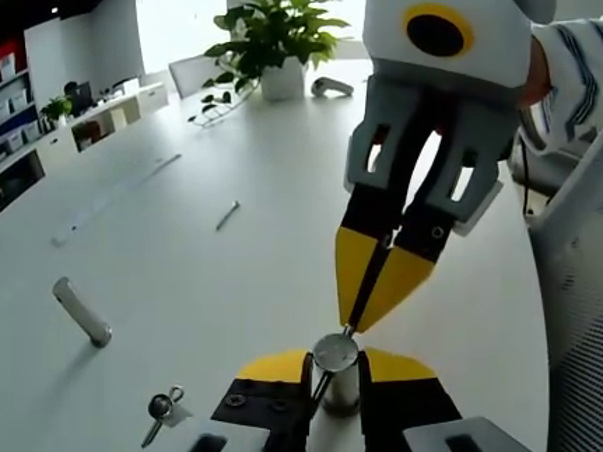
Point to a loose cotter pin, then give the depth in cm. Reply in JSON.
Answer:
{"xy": [225, 216], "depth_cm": 33.1}

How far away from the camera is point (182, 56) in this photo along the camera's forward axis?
3033 mm

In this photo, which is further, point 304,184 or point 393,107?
point 304,184

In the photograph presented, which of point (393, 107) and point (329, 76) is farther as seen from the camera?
point (329, 76)

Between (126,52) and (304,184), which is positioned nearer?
(304,184)

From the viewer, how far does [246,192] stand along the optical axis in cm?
37.6

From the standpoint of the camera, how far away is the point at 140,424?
14.5cm

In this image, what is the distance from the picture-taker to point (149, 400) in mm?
161

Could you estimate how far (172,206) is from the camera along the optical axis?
0.372m

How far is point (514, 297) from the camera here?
189 millimetres

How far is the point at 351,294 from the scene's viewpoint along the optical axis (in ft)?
0.435

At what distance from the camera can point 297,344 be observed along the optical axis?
7.59 inches

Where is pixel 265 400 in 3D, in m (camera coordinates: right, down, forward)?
(-0.011, 0.049, 0.073)

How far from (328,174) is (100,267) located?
313 millimetres

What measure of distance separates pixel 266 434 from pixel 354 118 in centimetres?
61.0

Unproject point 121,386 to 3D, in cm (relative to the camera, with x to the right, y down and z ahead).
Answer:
(-13.9, 12.0, 16.9)

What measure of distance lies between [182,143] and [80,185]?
260mm

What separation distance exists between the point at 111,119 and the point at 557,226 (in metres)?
4.027
